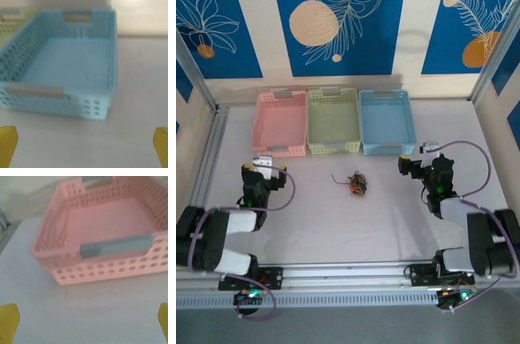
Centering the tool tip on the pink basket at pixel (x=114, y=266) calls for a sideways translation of 36 mm right.
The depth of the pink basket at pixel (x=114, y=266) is 189 mm.
